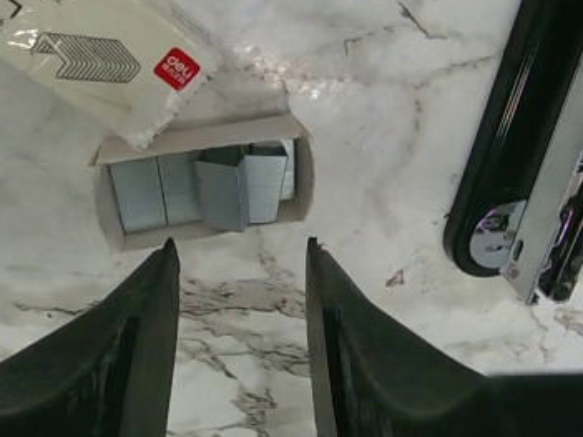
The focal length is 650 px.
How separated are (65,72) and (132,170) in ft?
0.120

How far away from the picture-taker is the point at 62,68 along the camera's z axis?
0.143 m

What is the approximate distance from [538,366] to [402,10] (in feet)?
0.601

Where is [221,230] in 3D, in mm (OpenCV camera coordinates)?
(-20, 3, 186)

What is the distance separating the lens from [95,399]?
0.078 m

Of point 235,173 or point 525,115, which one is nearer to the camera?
point 235,173

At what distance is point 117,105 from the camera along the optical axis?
152mm

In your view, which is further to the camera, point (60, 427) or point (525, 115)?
point (525, 115)

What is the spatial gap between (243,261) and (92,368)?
0.130 m

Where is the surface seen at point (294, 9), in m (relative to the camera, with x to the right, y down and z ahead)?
(0.001, -0.054, 0.166)

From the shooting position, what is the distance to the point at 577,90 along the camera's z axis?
0.179 meters

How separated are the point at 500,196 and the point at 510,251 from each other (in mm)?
19

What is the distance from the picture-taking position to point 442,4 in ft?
0.577

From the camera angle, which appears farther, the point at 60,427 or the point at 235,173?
the point at 235,173

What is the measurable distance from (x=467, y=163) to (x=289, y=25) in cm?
7.9

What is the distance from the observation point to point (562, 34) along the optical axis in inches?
7.10

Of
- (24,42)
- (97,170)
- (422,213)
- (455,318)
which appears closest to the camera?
(24,42)

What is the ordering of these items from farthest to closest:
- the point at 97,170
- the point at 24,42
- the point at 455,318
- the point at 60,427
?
the point at 455,318 → the point at 97,170 → the point at 24,42 → the point at 60,427

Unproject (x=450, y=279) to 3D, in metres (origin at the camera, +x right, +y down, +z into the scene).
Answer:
(0.058, 0.022, 0.242)

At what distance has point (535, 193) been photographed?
7.79 inches

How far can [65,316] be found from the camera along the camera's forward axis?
0.207 metres

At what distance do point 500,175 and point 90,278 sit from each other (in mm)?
132

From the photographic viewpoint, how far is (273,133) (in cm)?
17.3
